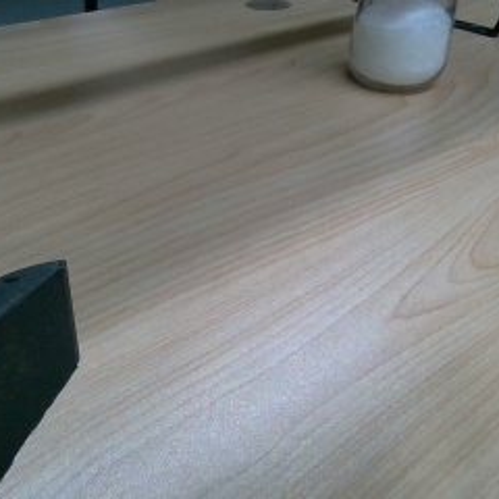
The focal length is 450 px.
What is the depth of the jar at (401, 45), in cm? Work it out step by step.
Actual size ≈ 4.6 cm
Edge pixels: (350, 45), (448, 45)
Apparent size = 448 - 350 = 98 px
Depth = focal length · actual size / apparent size = 450 · 4.6 / 98 = 21.1 cm
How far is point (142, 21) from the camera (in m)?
0.329
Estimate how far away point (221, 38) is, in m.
0.298
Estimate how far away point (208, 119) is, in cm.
20.1
